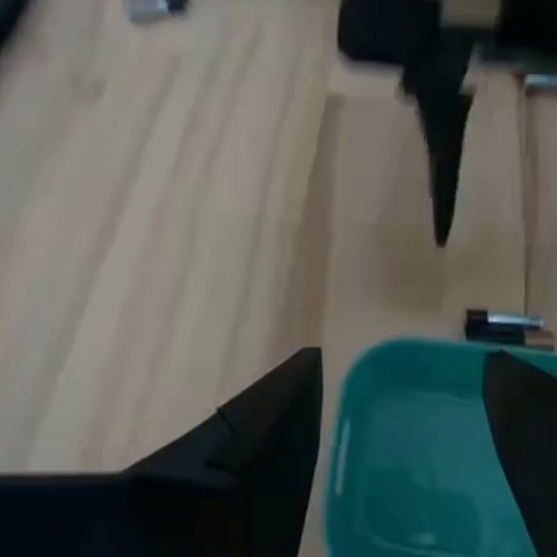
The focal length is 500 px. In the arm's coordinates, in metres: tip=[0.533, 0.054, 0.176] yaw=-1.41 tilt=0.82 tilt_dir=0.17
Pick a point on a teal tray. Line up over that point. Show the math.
Teal tray: pixel (421, 502)
Spot straight below the gripper: (380, 465)
Gap right in the picture: about 0.020 m
Gap up in the picture: about -0.018 m
Picture right, in the arm's axes = (cos(yaw), sin(yaw)) = (cos(-1.41), sin(-1.41)) = (0.160, -0.987)
Picture up, in the arm's axes = (-sin(yaw), cos(yaw)) = (0.987, 0.160)
Move = gap right * picture right + gap up * picture up = 0.020 * (0.160, -0.987) + (-0.018) * (0.987, 0.160) = (-0.015, -0.023) m
Goal = tip + move = (0.533, 0.054) + (-0.015, -0.023) = (0.518, 0.031) m
Length of the move = sqrt((-0.015)^2 + (-0.023)^2) = 0.027 m
Lined up before moving (within 0.02 m)? 0.027 >= 0.02, so no
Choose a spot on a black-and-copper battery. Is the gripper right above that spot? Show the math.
Black-and-copper battery: pixel (494, 327)
Spot straight below the gripper: (380, 465)
Gap right in the picture: about 0.065 m
Gap up in the picture: about 0.072 m
Picture right, in the arm's axes = (cos(yaw), sin(yaw)) = (cos(-1.41), sin(-1.41)) = (0.160, -0.987)
Picture up, in the arm's axes = (-sin(yaw), cos(yaw)) = (0.987, 0.160)
Move = gap right * picture right + gap up * picture up = 0.065 * (0.160, -0.987) + 0.072 * (0.987, 0.160) = (0.081, -0.053) m
Goal = tip + move = (0.533, 0.054) + (0.081, -0.053) = (0.614, 0.001) m
Length of the move = sqrt(0.081^2 + (-0.053)^2) = 0.097 m
Lined up (within 0.02 m)? 0.097 >= 0.02, so no
